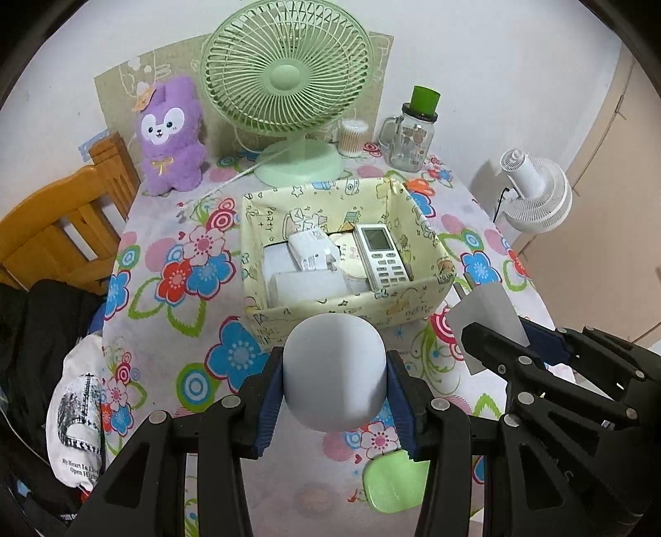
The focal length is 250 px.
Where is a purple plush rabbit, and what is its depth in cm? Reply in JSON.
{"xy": [172, 136], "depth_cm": 30.9}
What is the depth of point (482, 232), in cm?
41.2
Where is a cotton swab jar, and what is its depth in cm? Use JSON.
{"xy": [352, 137], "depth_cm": 44.8}
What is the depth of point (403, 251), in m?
0.30
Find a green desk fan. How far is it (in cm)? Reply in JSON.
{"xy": [287, 79], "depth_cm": 21.1}
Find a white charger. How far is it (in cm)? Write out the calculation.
Pixel: (310, 250)
Edges: (293, 256), (333, 243)
Span in the image = sqrt((333 - 293)**2 + (256 - 243)**2) = 42 px
True span ~ 4.9 cm
Depth = focal length * true span / span in the image = 250 * 4.9 / 42 = 29.2 cm
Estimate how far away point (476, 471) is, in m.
0.21
